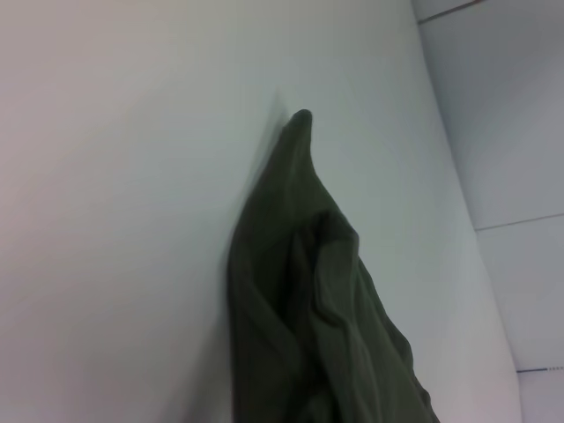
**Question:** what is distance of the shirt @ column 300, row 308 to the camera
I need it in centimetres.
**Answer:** 25 centimetres

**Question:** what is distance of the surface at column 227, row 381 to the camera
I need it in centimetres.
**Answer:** 20 centimetres

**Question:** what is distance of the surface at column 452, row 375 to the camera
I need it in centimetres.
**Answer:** 56 centimetres

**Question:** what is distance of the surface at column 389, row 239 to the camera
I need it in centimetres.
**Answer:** 45 centimetres

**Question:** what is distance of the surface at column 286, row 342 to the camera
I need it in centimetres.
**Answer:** 22 centimetres

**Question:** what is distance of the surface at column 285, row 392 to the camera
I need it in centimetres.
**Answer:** 22 centimetres

